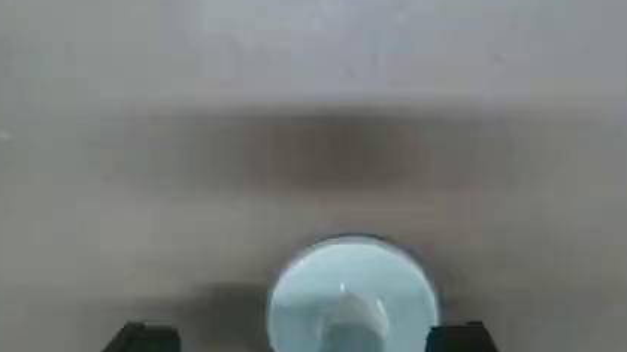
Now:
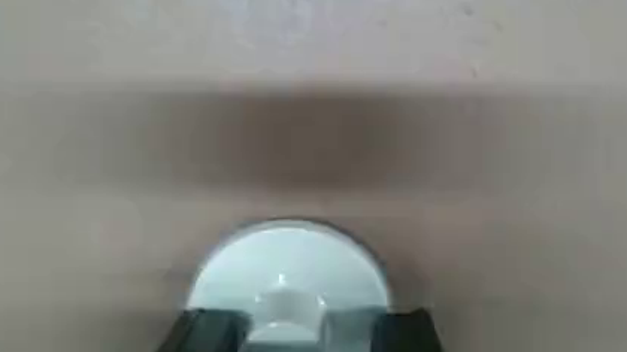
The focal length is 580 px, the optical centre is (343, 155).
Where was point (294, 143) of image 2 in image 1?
[346, 159]
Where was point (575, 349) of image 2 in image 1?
[594, 334]
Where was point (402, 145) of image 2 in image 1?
[438, 158]
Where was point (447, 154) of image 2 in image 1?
[477, 165]
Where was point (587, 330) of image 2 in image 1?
[604, 317]
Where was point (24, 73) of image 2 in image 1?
[117, 105]
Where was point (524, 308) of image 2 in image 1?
[548, 297]
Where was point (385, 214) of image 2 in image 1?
[425, 217]
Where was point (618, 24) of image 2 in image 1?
[622, 50]
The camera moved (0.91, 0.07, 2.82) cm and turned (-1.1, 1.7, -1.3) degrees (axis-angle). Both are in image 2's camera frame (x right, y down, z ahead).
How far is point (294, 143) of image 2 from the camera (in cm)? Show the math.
In image 1: (346, 159)
Lens distortion: small
Corrected for the turn = (346, 159) rotated by (1.1, -1.7, 1.3) degrees = (329, 148)
Shift in x = 329 - 294 = 35 px
Pixels from centre = 329 - 343 = -14 px
Depth = (focal length * move right - pixels from centre * move ahead) / shift = (580 * 0.91 - (-14) * 2.82) / 35 = (527.8 - (-39.48)) / 35 = 567.28 / 35 = 16.2 cm
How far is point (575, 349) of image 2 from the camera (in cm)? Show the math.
In image 1: (594, 334)
Lens distortion: small
Corrected for the turn = (594, 334) rotated by (1.1, -1.7, 1.3) degrees = (569, 325)
Shift in y = 325 - 349 = -24 px
Pixels from centre = 325 - 155 = 170 px
Depth = (focal length * move down - pixels from centre * move ahead) / shift = (580 * 0.07 - 170 * 2.82) / (-24) = (40.6 - 479.4) / (-24) = -438.8 / (-24) = 18.3 cm
